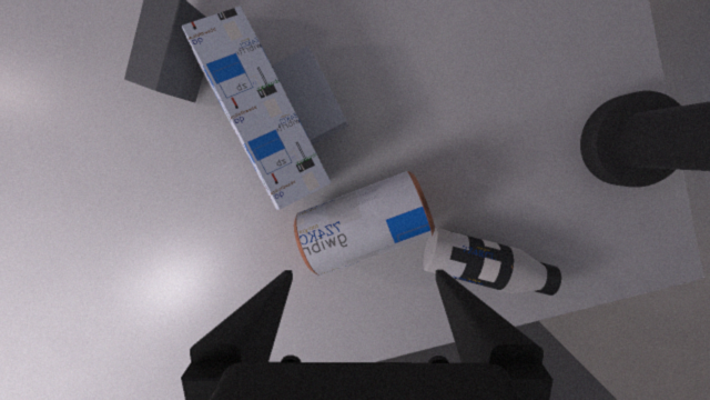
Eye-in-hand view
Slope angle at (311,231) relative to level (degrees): 28 deg
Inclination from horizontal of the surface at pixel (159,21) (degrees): 0 deg
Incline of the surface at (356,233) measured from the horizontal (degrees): 1 deg
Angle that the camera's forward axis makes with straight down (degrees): 8 deg
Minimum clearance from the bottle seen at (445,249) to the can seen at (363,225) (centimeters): 0.5 cm
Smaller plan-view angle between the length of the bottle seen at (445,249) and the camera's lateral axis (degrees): 14 deg
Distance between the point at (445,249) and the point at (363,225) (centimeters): 8.4 cm
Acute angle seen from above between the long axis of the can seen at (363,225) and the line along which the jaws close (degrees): 21 deg
